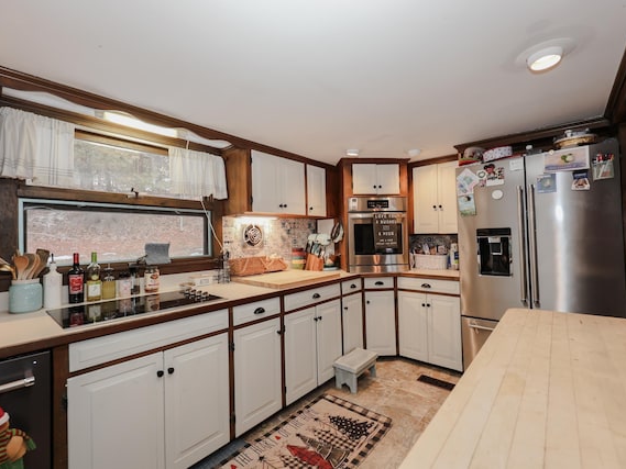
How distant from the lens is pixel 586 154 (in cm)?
198

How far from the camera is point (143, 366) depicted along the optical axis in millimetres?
1455

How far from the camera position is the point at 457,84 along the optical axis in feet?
5.44

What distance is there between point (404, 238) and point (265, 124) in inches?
73.8

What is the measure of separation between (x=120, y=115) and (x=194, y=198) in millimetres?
745

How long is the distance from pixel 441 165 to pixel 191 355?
2905 millimetres

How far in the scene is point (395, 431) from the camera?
1938 mm

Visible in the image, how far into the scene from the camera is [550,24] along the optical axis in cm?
121

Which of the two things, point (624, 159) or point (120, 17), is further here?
point (624, 159)

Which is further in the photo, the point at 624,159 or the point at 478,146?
the point at 478,146

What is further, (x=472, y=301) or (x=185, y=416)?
(x=472, y=301)

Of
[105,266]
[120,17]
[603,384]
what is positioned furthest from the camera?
[105,266]

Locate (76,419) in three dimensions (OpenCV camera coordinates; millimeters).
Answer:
(-1005, 784, 1250)

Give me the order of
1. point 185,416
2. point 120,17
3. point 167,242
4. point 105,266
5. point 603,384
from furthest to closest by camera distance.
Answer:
point 167,242
point 105,266
point 185,416
point 120,17
point 603,384

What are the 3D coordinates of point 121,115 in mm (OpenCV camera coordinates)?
(-1192, -741, 1829)

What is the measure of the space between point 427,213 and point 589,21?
2129 mm

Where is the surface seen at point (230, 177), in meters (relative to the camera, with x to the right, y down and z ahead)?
(-0.72, -0.50, 2.57)

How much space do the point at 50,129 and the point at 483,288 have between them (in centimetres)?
317

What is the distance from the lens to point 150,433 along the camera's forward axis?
1459 millimetres

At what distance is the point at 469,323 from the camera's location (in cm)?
251

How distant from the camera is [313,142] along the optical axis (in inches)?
103

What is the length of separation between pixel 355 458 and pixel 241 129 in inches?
92.0

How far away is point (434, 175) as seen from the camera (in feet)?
10.4
